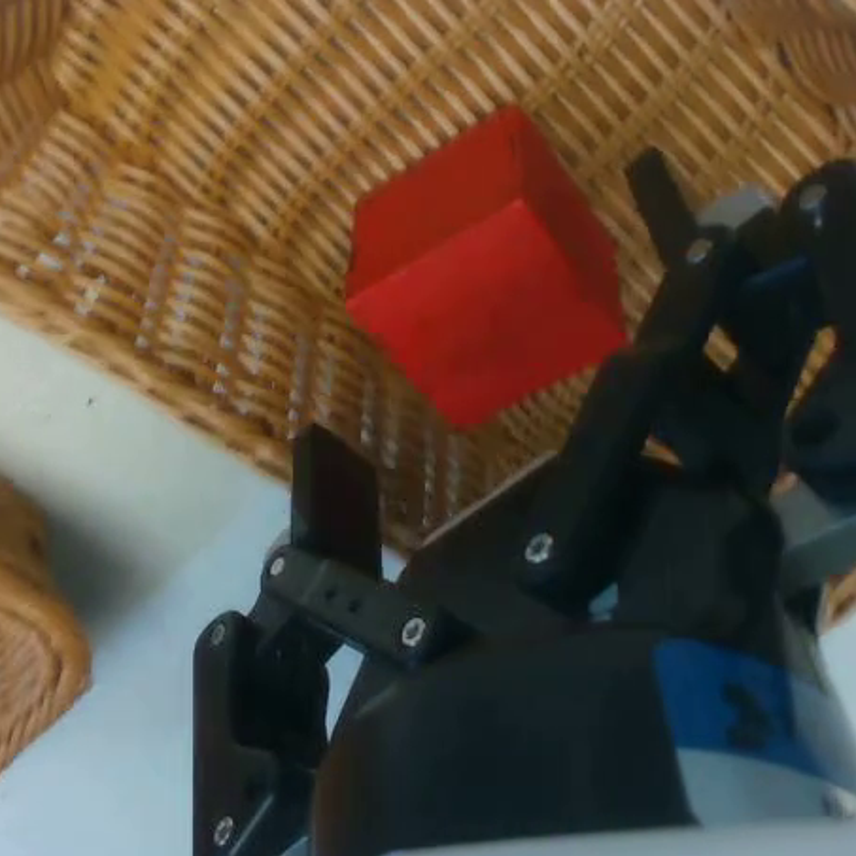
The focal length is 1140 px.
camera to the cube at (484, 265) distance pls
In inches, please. 10.4 inches.
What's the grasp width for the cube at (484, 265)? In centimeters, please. 6.7 centimeters.
